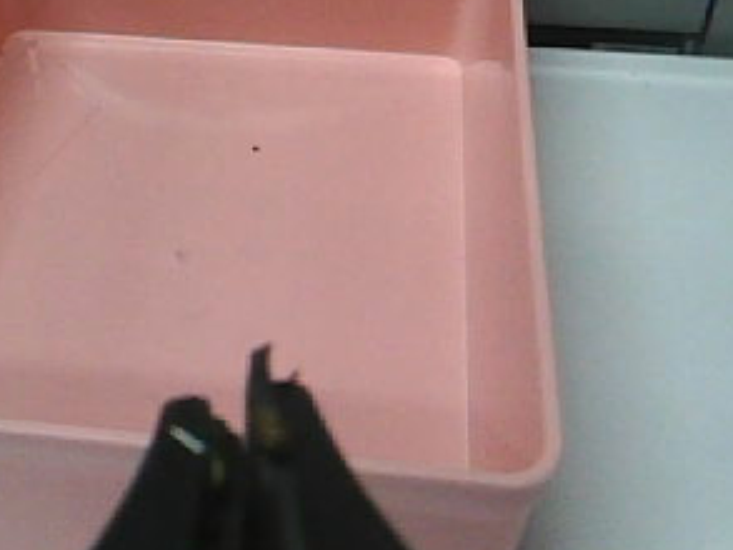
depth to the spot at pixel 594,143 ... 0.54 m.
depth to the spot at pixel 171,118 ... 0.54 m.
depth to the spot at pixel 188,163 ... 0.52 m.
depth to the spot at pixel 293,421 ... 0.11 m.
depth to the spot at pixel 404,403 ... 0.44 m.
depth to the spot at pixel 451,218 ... 0.50 m.
